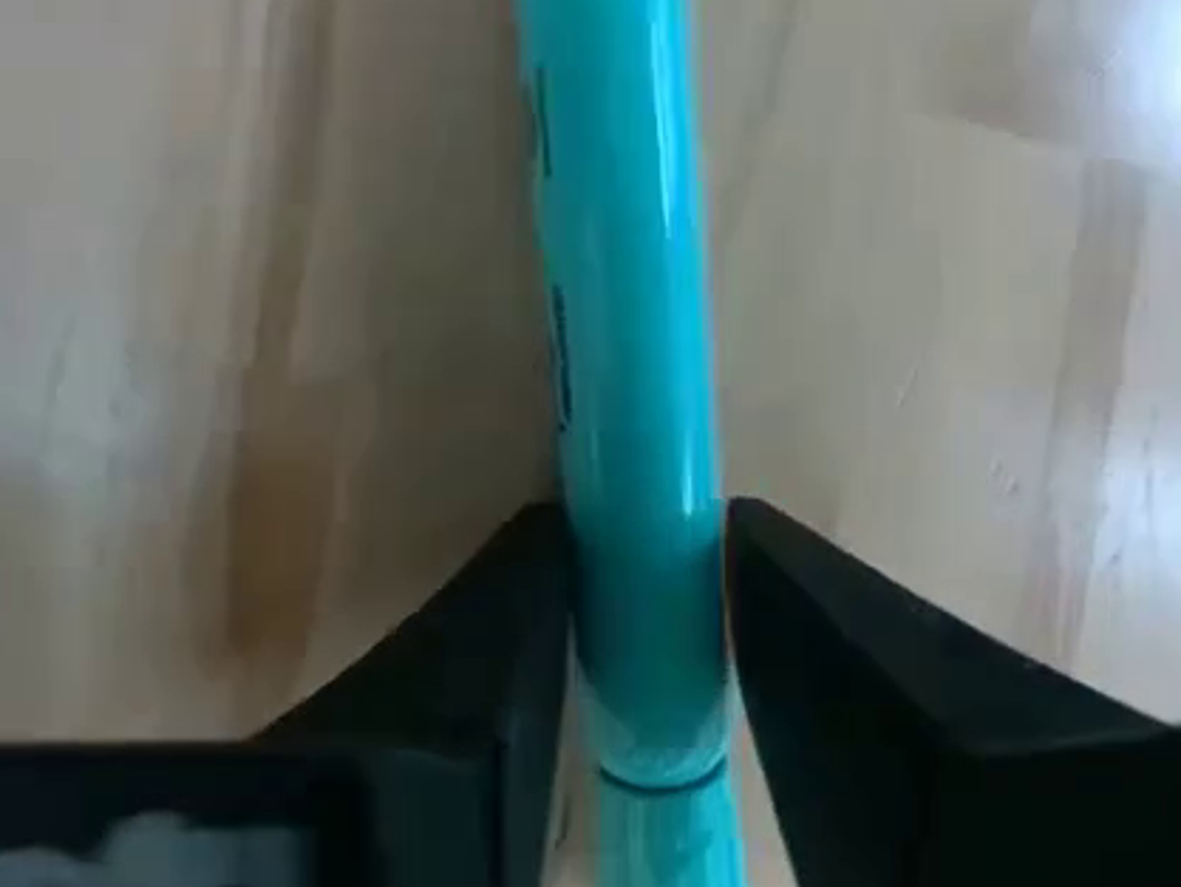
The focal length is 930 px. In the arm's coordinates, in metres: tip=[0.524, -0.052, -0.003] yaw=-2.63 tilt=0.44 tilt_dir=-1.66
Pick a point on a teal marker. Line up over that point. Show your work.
Teal marker: at (621, 372)
Spot straight below the gripper: (662, 544)
Offset right in the image ≈ -0.011 m
Offset up in the image ≈ 0.020 m
Image right, in the arm's axes = (cos(yaw), sin(yaw)) = (cos(-2.63), sin(-2.63)) = (-0.872, -0.490)
Image up, in the arm's axes = (-sin(yaw), cos(yaw)) = (0.490, -0.872)
Move = offset right × image right + offset up × image up = -0.011 × (-0.872, -0.490) + 0.020 × (0.490, -0.872) = (0.019, -0.012) m
Target = tip + move = (0.524, -0.052) + (0.019, -0.012) = (0.543, -0.064) m
Distance to move = √(0.019² + (-0.012)²) = 0.022 m
Lined up before moving (within 0.02 m)? 0.022 ≥ 0.02, so no
